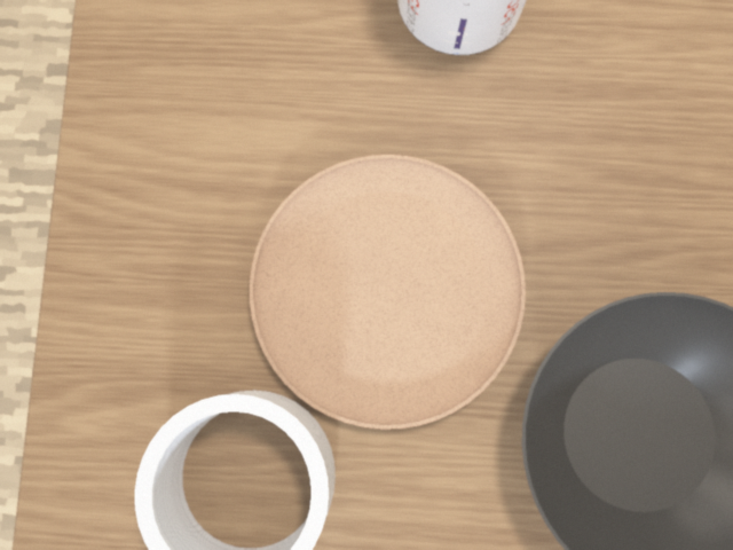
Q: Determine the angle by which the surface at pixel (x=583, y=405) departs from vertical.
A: ~90 deg.
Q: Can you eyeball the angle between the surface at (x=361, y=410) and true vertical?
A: ~59 deg.
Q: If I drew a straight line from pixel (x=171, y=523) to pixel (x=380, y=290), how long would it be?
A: ~16.1 cm.
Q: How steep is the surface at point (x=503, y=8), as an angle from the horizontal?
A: ~90 deg.
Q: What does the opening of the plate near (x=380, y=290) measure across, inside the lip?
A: ~14.6 cm.
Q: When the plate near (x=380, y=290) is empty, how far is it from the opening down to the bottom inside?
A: ~1.1 cm.
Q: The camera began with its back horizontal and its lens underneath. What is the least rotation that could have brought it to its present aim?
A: ~8 deg.
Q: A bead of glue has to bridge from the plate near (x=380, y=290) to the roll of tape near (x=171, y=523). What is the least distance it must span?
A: ~0.5 cm.
